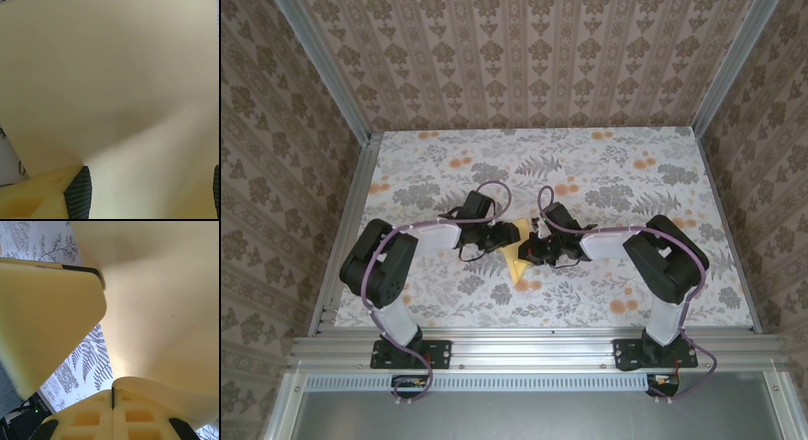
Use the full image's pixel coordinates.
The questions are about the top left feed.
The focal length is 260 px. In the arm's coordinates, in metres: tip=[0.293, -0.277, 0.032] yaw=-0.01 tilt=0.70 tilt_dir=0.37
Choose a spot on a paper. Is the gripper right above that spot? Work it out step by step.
Paper: pixel (98, 66)
Spot straight below the gripper: (128, 159)
Offset right in the picture ~ -0.012 m
Offset up in the picture ~ 0.039 m
Picture right, in the arm's axes = (cos(yaw), sin(yaw)) = (cos(-0.01), sin(-0.01)) = (1.000, -0.010)
Picture up, in the arm's axes = (-sin(yaw), cos(yaw)) = (0.010, 1.000)
Move = offset right * picture right + offset up * picture up = -0.012 * (1.000, -0.010) + 0.039 * (0.010, 1.000) = (-0.012, 0.039) m
Goal = tip + move = (0.293, -0.277) + (-0.012, 0.039) = (0.281, -0.238) m
Length of the move = sqrt((-0.012)**2 + 0.039**2) = 0.041 m
Lined up (within 0.02 m)? 0.041 >= 0.02, so no
